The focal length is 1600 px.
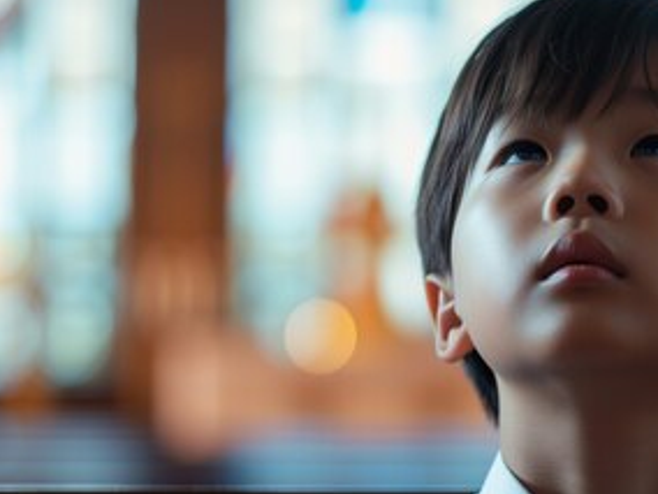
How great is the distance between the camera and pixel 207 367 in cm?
567

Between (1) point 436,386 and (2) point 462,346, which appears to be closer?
(2) point 462,346

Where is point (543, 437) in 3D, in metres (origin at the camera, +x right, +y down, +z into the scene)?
(0.10, 0.09, 0.75)

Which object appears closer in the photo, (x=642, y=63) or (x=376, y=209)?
(x=642, y=63)

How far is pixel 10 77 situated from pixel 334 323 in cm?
152

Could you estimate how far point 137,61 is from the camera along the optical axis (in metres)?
5.83

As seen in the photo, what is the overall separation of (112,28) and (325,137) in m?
0.88

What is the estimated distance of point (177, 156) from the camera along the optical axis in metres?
5.77

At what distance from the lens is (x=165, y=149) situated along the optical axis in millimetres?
5772

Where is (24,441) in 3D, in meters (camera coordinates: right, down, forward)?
(-1.06, 0.68, 5.66)

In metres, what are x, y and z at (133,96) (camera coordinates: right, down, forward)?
(-0.70, -0.54, 5.83)

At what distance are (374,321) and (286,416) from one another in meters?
0.46

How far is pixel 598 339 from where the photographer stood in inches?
27.2

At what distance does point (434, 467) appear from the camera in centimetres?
534

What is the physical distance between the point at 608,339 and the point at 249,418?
497 cm

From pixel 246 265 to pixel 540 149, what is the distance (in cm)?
506

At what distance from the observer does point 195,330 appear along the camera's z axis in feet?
18.8

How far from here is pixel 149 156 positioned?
5.78 m

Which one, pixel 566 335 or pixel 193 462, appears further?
pixel 193 462

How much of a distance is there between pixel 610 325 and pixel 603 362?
0.02 meters

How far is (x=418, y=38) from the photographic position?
5.88 metres
